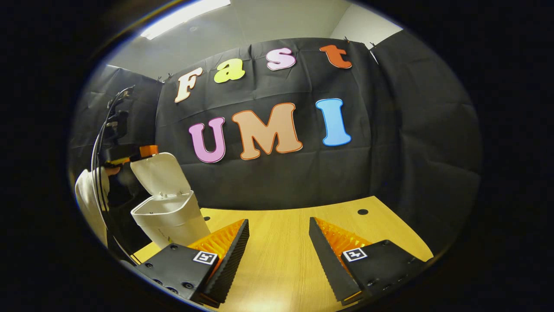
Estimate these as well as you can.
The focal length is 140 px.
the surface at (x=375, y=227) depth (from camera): 379 mm
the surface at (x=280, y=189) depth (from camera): 747 mm
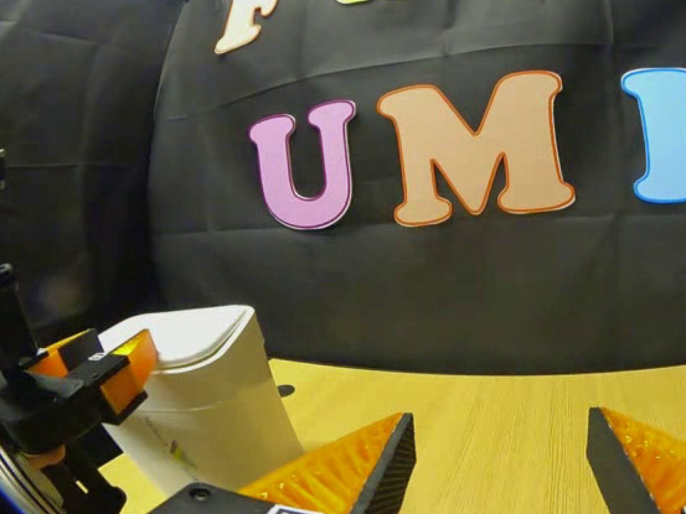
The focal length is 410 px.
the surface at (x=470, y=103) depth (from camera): 668 mm
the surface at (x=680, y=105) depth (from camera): 476 mm
